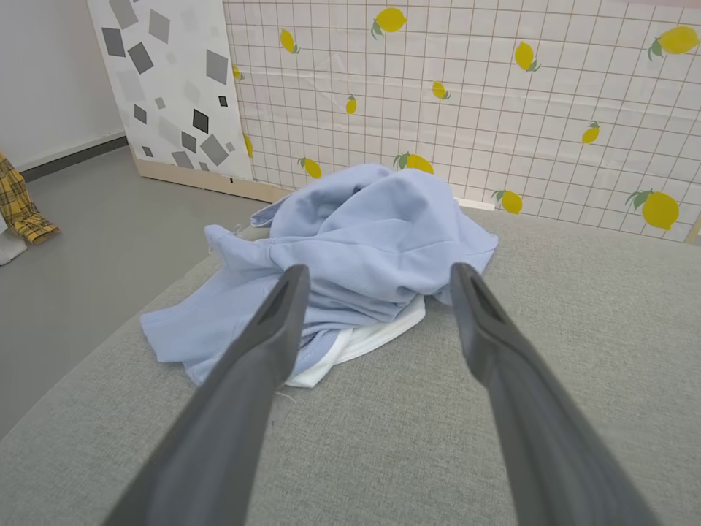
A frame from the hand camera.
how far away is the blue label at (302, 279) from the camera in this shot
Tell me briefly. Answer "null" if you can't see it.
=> null
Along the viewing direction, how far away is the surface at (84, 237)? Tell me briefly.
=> 1.151 m or so.
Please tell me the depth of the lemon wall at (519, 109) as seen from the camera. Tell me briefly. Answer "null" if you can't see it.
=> 0.801 m.
